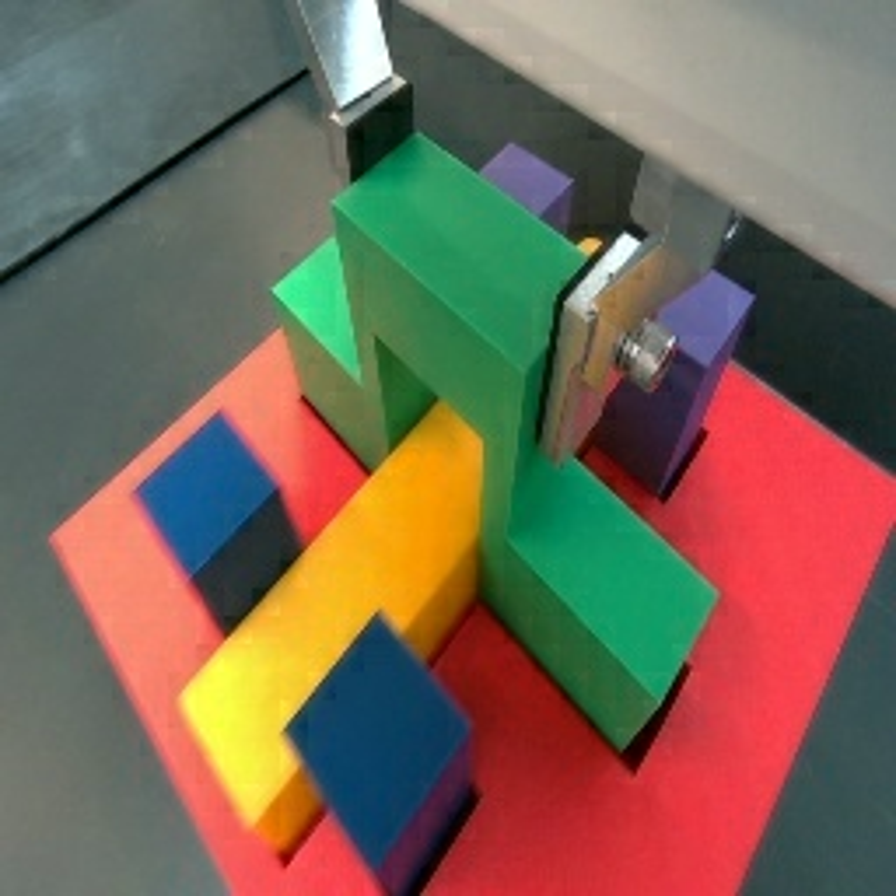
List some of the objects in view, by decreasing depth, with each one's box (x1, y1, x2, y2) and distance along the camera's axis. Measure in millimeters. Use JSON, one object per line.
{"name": "purple block", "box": [480, 144, 574, 234], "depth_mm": 203}
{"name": "red square board", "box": [52, 336, 896, 896], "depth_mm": 194}
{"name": "purple block", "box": [595, 273, 752, 497], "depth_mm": 186}
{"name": "yellow block", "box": [182, 402, 483, 854], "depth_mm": 165}
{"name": "blue block", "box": [136, 413, 298, 630], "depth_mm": 143}
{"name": "blue block", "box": [287, 616, 472, 892], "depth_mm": 116}

